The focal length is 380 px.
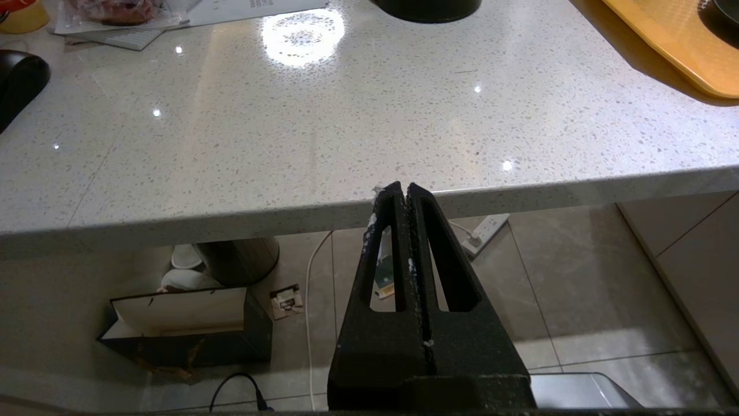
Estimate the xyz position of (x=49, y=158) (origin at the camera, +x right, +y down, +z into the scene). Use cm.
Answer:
(-27.7, -4.7, 32.1)

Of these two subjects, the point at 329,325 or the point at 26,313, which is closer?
the point at 26,313

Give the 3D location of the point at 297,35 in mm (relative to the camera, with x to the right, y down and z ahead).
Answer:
(-83, -203, 427)

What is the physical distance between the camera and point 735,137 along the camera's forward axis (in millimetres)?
326

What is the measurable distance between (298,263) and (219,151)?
921 mm

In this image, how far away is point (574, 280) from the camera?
3.796 feet

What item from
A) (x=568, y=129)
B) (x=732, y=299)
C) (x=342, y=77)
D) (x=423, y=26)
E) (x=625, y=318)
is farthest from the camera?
(x=625, y=318)

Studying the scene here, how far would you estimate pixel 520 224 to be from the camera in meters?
1.286

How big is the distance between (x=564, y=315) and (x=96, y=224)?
1.166 meters

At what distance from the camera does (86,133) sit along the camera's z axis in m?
0.338

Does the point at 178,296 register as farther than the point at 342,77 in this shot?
Yes

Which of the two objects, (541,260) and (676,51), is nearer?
(676,51)

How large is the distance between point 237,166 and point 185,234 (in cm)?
7.0

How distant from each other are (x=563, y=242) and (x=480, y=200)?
3.581 ft

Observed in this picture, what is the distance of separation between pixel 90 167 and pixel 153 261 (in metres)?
0.927

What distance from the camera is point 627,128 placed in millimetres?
334

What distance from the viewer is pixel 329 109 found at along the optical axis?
353 millimetres

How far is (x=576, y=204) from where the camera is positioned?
1.055 ft

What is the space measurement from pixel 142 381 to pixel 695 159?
48.83 inches

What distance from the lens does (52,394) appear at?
773 millimetres

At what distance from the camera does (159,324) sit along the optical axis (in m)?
0.939

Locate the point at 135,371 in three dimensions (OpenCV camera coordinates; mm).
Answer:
(-625, 425, 993)

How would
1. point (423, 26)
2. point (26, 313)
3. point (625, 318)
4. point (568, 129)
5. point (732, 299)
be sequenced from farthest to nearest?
point (625, 318) → point (732, 299) → point (26, 313) → point (423, 26) → point (568, 129)
